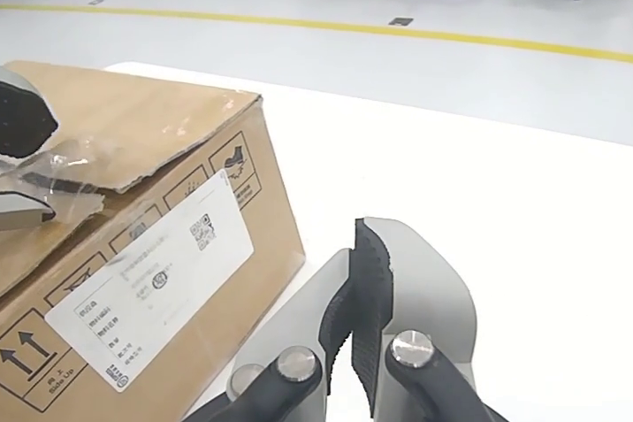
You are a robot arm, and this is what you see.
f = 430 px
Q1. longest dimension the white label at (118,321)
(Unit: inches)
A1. 4.9in.

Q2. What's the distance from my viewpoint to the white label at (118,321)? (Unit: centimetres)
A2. 23.2cm.

